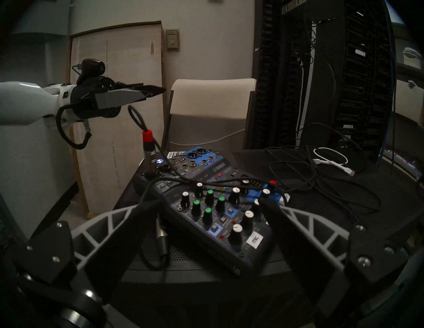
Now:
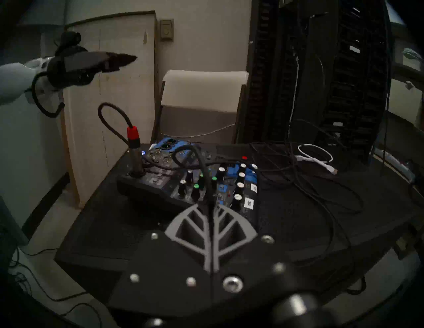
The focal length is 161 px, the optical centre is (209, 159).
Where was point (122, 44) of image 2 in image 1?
[129, 54]
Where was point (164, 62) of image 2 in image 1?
[171, 72]
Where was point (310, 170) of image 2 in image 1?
[328, 172]
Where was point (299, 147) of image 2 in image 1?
[315, 150]
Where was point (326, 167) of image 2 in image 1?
[344, 169]
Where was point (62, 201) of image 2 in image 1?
[71, 211]
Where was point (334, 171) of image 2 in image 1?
[351, 172]
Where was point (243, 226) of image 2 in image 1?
moved
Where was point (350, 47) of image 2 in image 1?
[356, 51]
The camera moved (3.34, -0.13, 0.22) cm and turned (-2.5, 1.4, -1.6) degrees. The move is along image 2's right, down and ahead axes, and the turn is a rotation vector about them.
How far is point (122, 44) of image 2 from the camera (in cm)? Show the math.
In image 1: (129, 54)
Lens distortion: too large to triangulate
Estimated depth ≈ 82.7 cm
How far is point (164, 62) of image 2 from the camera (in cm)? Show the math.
In image 1: (171, 72)
Lens distortion: too large to triangulate
Estimated depth ≈ 99.1 cm
